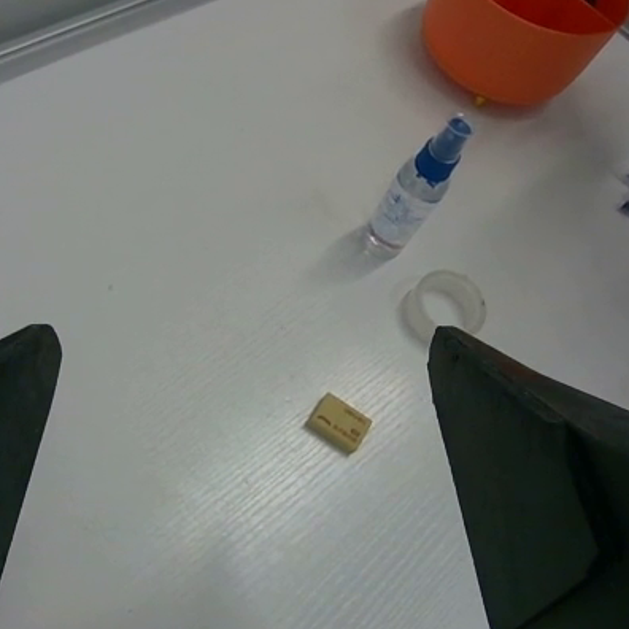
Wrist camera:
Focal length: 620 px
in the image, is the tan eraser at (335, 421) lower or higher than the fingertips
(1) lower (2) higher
(1)
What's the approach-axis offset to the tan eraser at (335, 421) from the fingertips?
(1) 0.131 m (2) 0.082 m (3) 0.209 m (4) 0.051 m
(2)
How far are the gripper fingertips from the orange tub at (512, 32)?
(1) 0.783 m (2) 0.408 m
(2)
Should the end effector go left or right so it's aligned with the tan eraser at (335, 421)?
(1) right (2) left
(1)
